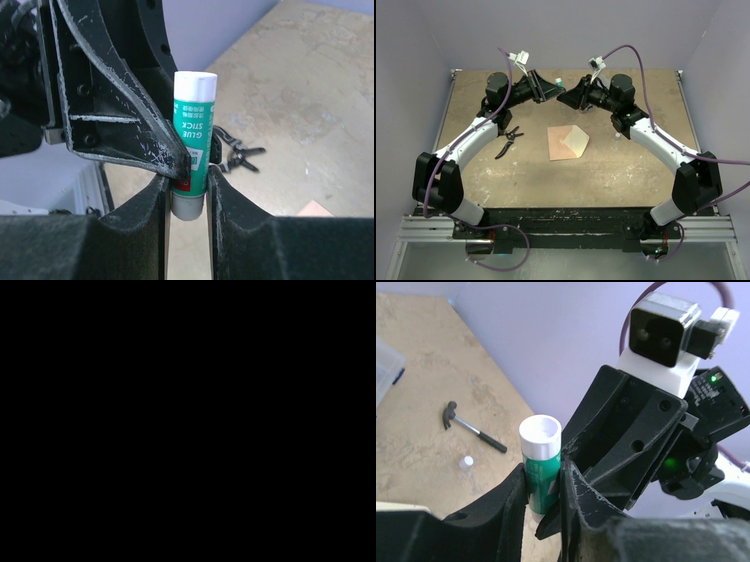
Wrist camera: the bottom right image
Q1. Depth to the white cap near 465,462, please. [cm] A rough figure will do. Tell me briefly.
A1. Estimated at 48 cm.

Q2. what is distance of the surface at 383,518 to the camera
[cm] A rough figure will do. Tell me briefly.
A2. Its depth is about 3 cm.

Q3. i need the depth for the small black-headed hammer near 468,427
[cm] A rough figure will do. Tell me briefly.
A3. Around 54 cm.

